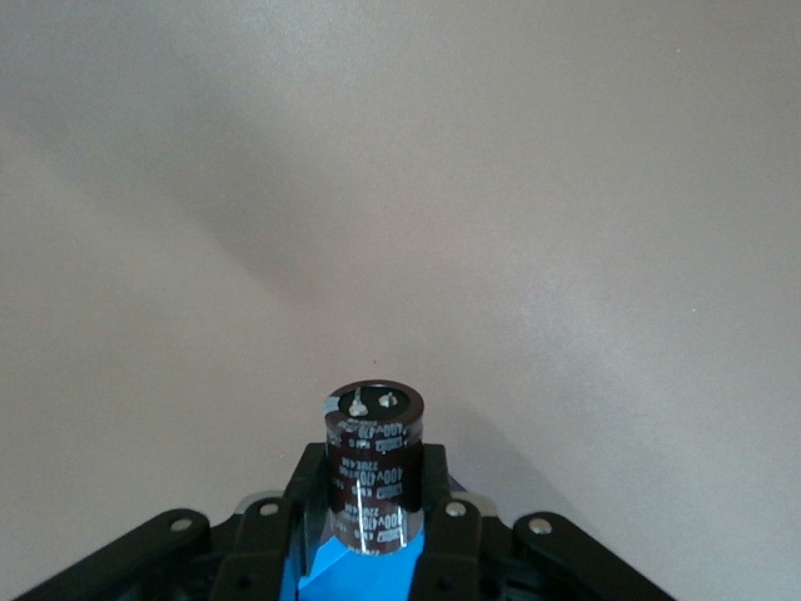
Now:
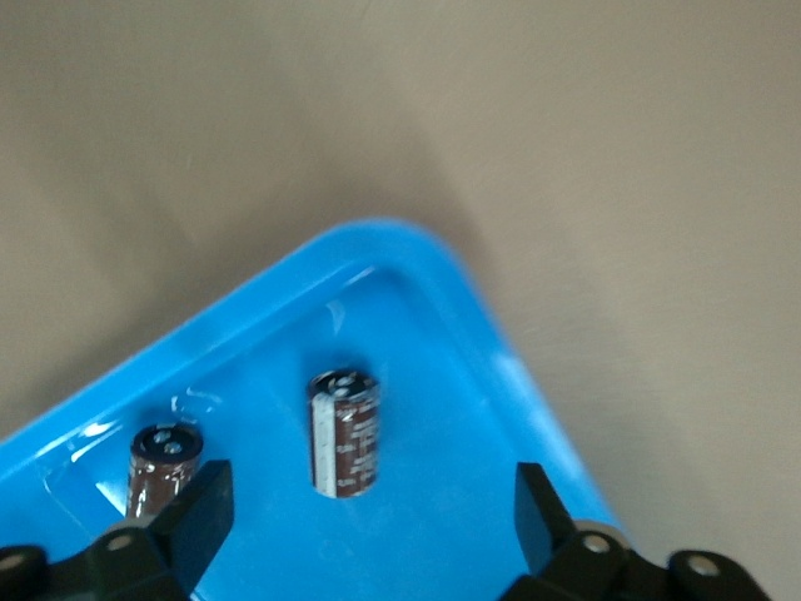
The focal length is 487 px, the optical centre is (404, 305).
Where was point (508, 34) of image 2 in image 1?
[460, 359]
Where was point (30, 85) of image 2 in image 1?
[180, 431]
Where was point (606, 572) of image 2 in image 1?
on the gripper
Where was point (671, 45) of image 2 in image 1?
[554, 348]
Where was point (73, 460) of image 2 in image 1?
out of view
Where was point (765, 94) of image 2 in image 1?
[613, 362]
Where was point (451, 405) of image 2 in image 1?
hidden
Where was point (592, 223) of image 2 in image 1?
[532, 444]
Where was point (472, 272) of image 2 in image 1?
[465, 483]
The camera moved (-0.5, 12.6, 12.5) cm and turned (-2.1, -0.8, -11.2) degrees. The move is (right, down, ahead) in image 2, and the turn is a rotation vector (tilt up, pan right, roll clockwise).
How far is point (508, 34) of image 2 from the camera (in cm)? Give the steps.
Match in image 1: (460, 359)
Lens distortion: small
Corrected for the turn = (460, 359) rotated by (2.1, 0.8, 11.2) degrees = (457, 352)
Shift in y = 352 − 34 = 318 px
Pixels from centre = 352 − 305 = 47 px
Depth = (focal length × move down − pixels from centre × move ahead) / shift = (487 × 12.6 − 47 × 12.5) / 318 = (6136.2 − 587.5) / 318 = 5548.7 / 318 = 17.4 cm
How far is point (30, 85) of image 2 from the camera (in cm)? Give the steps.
Match in image 1: (180, 431)
Lens distortion: small
Corrected for the turn = (180, 431) rotated by (2.1, 0.8, 11.2) degrees = (172, 367)
Shift in y = 367 − 85 = 282 px
Pixels from centre = 367 − 305 = 62 px
Depth = (focal length × move down − pixels from centre × move ahead) / shift = (487 × 12.6 − 62 × 12.5) / 282 = (6136.2 − 775) / 282 = 5361.2 / 282 = 19.0 cm
